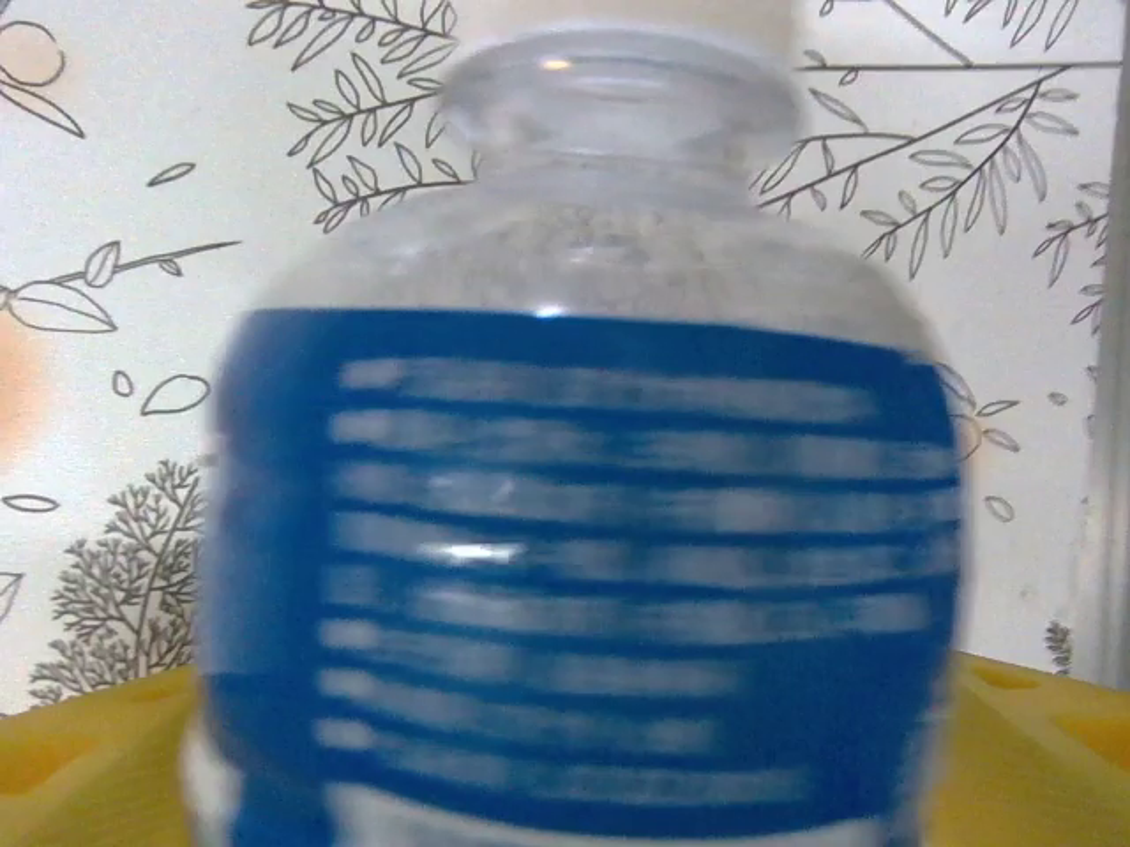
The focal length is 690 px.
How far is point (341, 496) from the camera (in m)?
0.075
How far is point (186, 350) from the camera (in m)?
0.087
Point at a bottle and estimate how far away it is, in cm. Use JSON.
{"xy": [488, 427], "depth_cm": 7.6}
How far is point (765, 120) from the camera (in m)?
0.097
